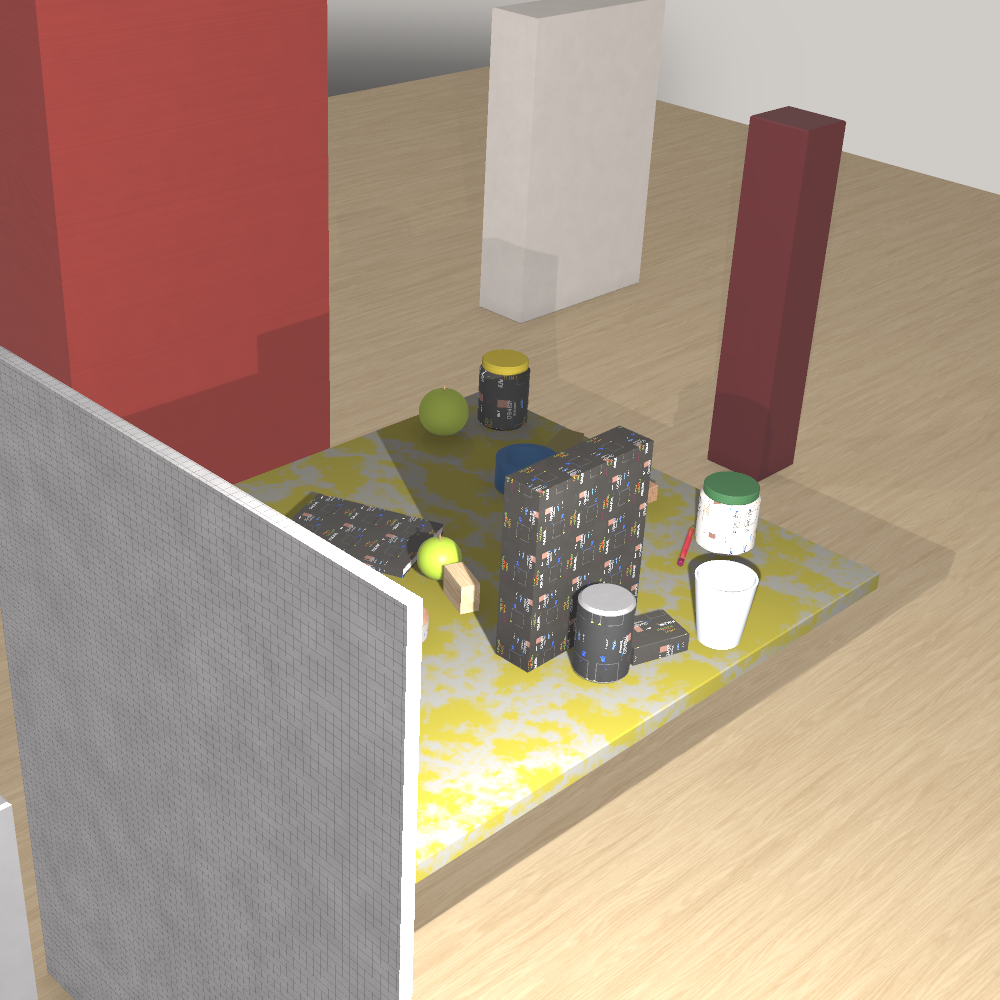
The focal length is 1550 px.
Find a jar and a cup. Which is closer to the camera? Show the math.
Jar: pixel (728, 513), depth ~ 223.9 cm
Cup: pixel (723, 602), depth ~ 201.7 cm
Depths: 201.7 < 223.9
Closer: cup
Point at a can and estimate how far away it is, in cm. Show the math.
Position in the image: (604, 633)
Edges: (598, 682), (608, 584)
Apparent size = sqrt((608 - 598)**2 + (682 - 584)**2) = 99 px
Actual size ~ 12.5 cm
Distance = focal length * actual size / apparent size = 1550 * 12.5 / 99 = 195.7 cm
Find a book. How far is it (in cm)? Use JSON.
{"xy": [368, 532], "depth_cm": 226.3}
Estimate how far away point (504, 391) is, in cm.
256.7
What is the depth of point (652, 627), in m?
2.052
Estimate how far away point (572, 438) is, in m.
2.529
